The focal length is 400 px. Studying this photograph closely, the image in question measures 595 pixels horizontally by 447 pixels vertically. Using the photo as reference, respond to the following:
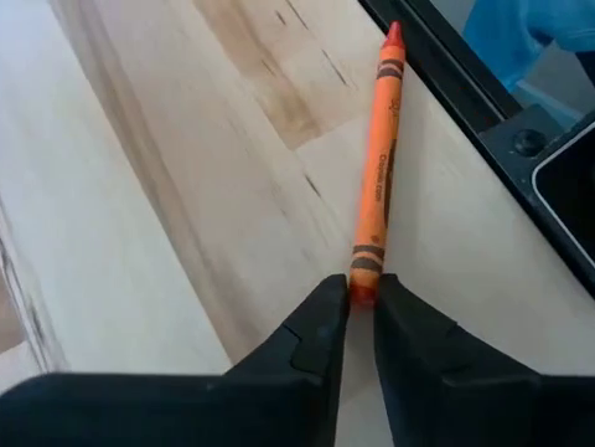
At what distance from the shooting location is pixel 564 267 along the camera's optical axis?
0.10 metres

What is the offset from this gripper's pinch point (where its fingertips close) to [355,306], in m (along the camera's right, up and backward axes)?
(-0.003, 0.000, 0.012)

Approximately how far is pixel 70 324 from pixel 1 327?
0.055 feet

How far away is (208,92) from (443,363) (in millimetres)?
96

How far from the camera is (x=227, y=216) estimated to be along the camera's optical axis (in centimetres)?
10.7

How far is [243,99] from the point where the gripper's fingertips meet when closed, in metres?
0.06

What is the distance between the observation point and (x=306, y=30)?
0.12 m

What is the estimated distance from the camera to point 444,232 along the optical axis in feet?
0.33

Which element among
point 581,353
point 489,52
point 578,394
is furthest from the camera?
point 489,52

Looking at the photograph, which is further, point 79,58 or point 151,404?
point 79,58

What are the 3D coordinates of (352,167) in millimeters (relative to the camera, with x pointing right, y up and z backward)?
(15, 15, -106)

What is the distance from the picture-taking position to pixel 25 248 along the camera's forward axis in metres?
0.11

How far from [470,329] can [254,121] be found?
79mm

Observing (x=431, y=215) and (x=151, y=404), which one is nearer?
(x=151, y=404)

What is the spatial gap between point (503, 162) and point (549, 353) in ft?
0.17

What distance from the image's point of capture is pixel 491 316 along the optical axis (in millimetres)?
96

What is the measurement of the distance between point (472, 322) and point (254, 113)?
0.262 ft

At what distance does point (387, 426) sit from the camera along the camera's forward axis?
9.1cm

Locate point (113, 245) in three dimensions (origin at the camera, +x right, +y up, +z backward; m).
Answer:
(-0.048, -0.006, -0.107)

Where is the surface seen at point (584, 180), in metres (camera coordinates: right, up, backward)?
(0.075, 0.011, -0.100)

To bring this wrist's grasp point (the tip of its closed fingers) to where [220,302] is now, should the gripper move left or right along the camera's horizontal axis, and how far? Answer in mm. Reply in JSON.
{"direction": "left", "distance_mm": 36}

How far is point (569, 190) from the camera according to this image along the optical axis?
0.10 m

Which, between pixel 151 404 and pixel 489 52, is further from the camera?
pixel 489 52

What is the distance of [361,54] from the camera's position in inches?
4.60

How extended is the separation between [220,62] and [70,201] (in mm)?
57

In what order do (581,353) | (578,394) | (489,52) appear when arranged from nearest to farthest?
(578,394)
(581,353)
(489,52)

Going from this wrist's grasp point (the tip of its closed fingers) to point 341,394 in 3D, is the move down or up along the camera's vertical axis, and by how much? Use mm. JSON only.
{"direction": "down", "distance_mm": 19}
